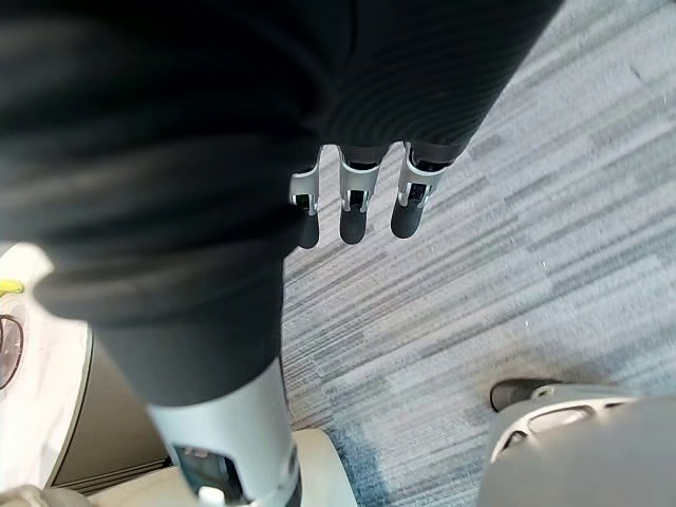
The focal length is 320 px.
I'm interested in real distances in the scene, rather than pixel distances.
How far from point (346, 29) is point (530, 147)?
0.617 metres

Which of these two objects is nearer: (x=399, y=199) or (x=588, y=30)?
(x=399, y=199)

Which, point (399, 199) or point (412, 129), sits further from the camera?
point (399, 199)

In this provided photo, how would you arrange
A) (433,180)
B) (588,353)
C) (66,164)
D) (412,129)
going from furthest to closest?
(588,353) > (433,180) > (412,129) > (66,164)

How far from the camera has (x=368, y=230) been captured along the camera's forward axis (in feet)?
2.088

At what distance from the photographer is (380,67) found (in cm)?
6.4

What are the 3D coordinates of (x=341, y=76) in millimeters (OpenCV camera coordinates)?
(2, -37, 63)

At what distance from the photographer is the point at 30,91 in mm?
37

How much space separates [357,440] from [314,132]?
60.2cm

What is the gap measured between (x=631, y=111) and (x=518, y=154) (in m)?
0.168

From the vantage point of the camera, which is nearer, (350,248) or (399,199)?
(399,199)

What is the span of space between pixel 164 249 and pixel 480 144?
25.40 inches

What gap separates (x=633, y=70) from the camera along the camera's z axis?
503mm

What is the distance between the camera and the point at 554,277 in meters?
0.495

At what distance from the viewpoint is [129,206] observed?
0.150ft

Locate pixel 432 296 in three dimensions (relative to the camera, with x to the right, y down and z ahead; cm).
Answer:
(17.8, 5.1, 56.0)

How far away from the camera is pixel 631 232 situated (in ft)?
1.527

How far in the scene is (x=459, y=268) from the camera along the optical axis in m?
0.551

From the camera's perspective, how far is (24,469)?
48.7 centimetres

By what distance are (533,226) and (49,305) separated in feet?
1.972

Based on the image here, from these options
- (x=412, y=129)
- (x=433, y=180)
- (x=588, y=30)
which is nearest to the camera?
(x=412, y=129)

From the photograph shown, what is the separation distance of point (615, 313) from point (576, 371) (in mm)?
100

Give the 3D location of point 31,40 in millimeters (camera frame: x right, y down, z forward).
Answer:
(-33, -25, 34)
